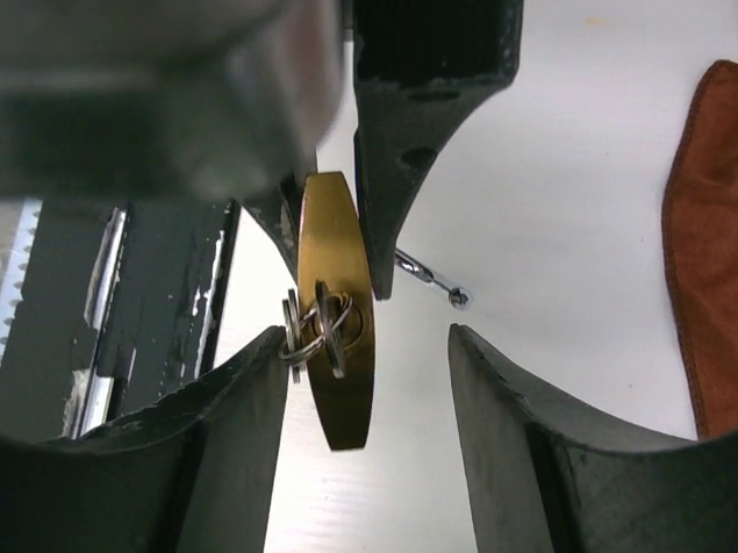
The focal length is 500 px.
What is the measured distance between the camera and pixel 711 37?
0.307 meters

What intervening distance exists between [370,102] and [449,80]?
1.5cm

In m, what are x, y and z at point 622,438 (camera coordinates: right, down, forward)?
(0.034, 0.022, 0.067)

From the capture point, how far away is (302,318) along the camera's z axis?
11.5 centimetres

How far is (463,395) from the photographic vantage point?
0.397ft

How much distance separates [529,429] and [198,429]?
0.049m

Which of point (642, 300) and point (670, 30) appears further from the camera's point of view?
point (670, 30)

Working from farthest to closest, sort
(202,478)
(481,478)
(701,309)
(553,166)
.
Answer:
(553,166), (701,309), (481,478), (202,478)

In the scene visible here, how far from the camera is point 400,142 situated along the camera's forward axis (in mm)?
97

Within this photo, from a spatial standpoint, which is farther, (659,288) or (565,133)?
(565,133)

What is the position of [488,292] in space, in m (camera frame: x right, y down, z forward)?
(0.067, 0.009, 0.280)

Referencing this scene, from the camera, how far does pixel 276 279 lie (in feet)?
0.951

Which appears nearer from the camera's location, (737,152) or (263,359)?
(263,359)

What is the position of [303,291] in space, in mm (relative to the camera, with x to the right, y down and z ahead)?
(-15, 3, 116)

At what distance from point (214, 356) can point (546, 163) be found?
8.75 inches

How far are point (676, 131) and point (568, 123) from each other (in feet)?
0.207

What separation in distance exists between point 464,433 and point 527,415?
0.145 ft

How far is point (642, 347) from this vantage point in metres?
0.269

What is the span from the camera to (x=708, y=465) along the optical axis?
0.039m

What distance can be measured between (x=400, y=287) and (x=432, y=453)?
9.1cm

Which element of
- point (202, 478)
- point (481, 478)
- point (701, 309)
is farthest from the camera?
point (701, 309)

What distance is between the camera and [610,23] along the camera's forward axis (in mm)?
314

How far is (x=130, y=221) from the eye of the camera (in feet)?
0.982
